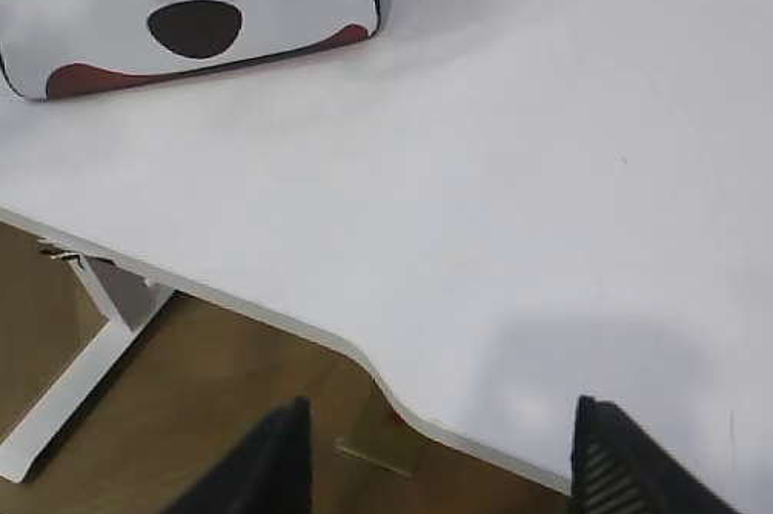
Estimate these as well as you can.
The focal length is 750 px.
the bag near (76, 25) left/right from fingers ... left by 204 millimeters
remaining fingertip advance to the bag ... 374 millimeters
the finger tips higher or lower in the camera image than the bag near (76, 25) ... lower
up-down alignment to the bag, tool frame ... up by 34 millimeters
